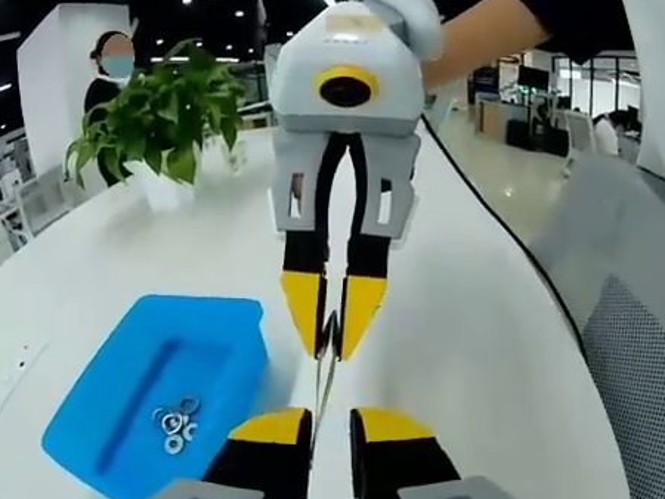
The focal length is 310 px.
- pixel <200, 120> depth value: 49.8 centimeters
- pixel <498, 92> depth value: 482.3 centimeters
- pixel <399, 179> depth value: 16.5 centimeters
